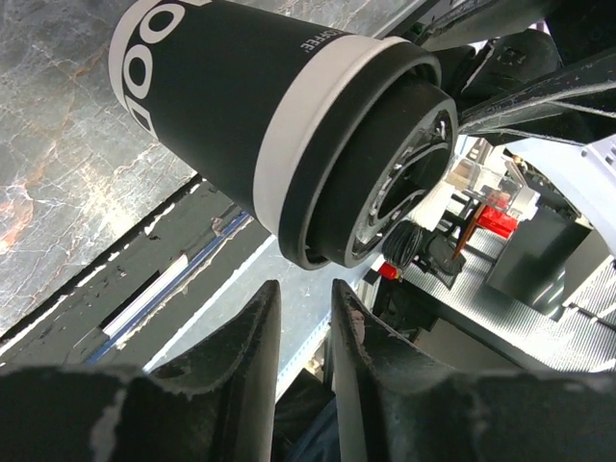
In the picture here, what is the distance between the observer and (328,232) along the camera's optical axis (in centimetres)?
12.9

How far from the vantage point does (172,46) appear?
5.91 inches

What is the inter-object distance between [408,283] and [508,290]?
981mm

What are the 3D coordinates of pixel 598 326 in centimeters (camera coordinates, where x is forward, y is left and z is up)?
(376.1, -266.0, -87.8)

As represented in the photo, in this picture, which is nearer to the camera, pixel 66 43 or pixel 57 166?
pixel 66 43

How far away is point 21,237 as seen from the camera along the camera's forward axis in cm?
18.2

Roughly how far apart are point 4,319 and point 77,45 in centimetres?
13.1

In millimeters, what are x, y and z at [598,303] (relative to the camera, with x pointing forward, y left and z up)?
(3857, -2727, -683)

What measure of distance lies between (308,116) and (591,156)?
0.33m

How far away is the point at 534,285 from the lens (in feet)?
12.99

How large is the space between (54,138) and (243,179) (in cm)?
9.4

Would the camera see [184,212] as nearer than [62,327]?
No

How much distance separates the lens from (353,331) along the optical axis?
94 millimetres

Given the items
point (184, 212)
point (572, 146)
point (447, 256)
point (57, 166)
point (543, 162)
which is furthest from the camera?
point (447, 256)

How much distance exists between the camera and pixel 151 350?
307 millimetres

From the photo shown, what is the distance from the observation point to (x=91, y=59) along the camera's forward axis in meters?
0.17

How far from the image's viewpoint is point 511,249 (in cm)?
400.5
